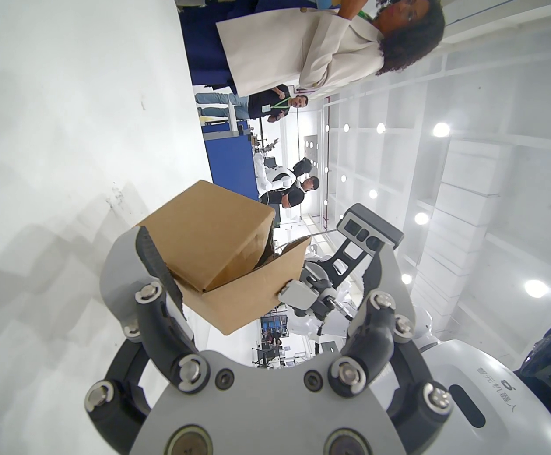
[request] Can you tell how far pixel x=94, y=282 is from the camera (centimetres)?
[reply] 13.3 centimetres
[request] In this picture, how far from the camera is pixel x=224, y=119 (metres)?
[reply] 3.232 metres
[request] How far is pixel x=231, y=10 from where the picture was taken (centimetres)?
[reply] 66.4 centimetres
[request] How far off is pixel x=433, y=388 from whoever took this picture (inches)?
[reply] 2.4 inches
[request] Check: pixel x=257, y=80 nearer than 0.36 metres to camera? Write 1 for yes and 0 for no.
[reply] 0
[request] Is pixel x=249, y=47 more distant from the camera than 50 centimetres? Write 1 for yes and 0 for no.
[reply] 1
